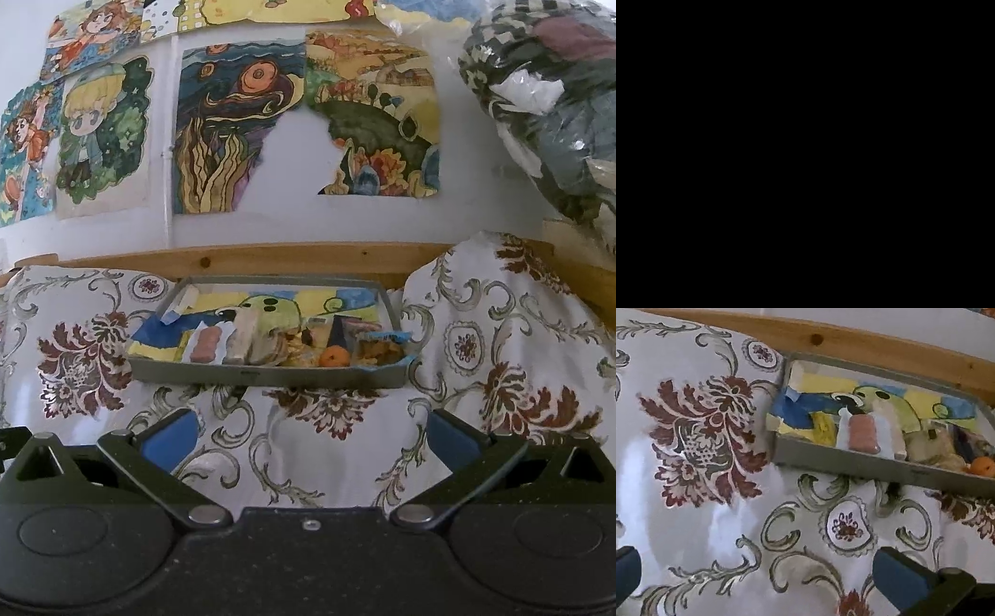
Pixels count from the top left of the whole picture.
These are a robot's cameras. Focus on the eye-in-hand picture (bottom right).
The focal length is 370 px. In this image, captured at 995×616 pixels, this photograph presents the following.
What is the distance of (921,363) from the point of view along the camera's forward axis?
596mm

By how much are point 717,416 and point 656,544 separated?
0.17 meters

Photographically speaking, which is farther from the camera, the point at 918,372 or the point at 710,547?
the point at 918,372

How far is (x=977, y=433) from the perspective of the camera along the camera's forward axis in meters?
0.56

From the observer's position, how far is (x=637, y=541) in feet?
0.89

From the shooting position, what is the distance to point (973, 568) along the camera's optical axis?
35.5cm

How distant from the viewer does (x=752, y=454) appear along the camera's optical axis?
0.41 m

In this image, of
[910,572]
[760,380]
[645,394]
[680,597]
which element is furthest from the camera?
[760,380]

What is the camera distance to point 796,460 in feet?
1.34

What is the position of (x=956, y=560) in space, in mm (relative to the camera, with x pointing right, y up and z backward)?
(167, -105, -361)

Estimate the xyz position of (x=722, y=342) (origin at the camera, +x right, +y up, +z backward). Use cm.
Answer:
(-10.9, 16.2, -46.1)

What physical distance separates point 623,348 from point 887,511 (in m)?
0.36

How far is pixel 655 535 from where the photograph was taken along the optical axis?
11.29 inches

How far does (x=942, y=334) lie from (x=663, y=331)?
1.652ft

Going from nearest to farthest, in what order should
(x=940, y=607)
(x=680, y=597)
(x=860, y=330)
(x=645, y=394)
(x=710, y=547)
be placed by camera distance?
(x=940, y=607) → (x=680, y=597) → (x=710, y=547) → (x=645, y=394) → (x=860, y=330)

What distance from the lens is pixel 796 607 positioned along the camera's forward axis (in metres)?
0.29

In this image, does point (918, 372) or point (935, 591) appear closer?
point (935, 591)

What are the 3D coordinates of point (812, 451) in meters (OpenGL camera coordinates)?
(0.008, 0.011, -0.395)

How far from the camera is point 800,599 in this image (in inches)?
11.78

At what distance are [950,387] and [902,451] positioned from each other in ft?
0.90

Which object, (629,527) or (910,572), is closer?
(910,572)

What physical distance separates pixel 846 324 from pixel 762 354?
0.21 metres

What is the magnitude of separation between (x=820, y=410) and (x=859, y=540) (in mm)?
218
